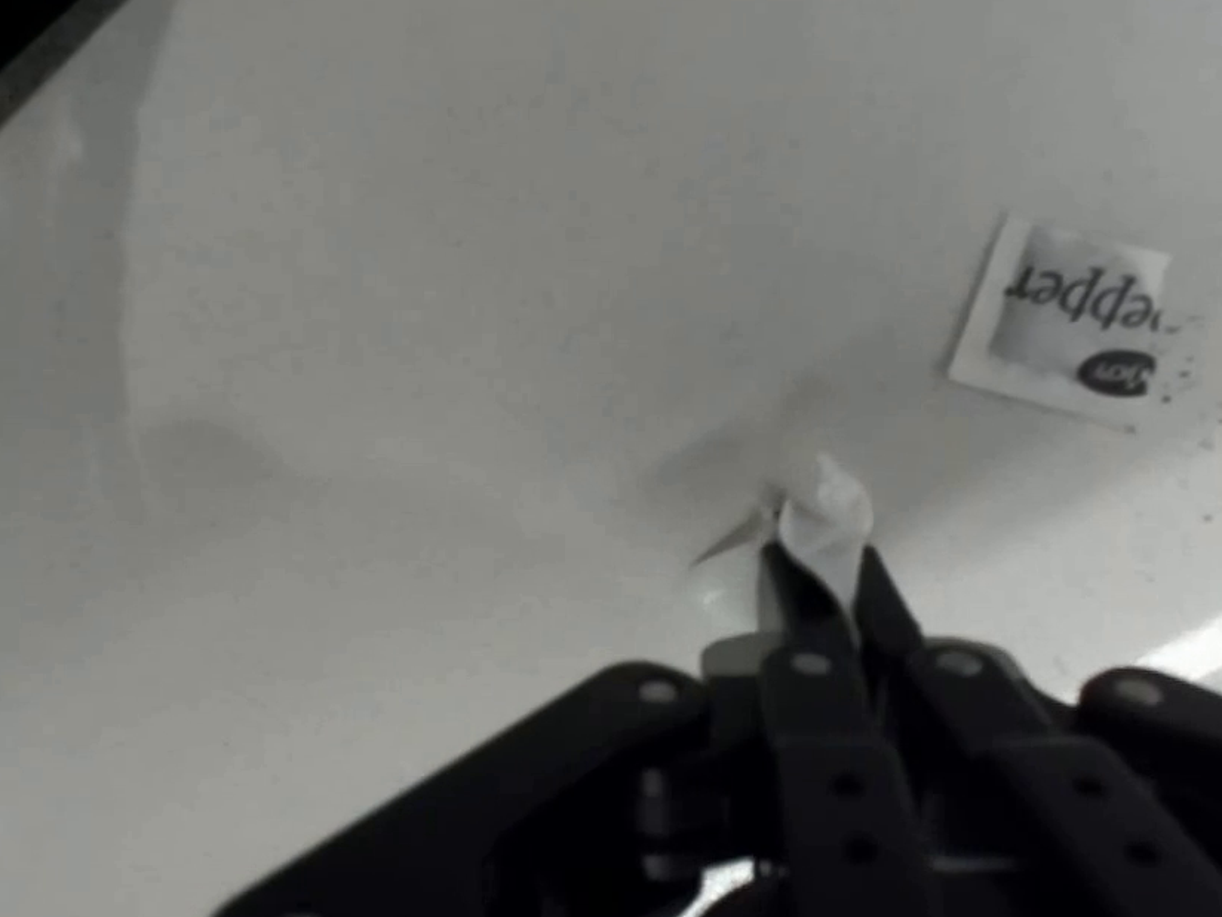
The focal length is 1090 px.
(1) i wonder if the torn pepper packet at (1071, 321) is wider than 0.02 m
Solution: yes
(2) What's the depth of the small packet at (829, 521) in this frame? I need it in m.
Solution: 0.174
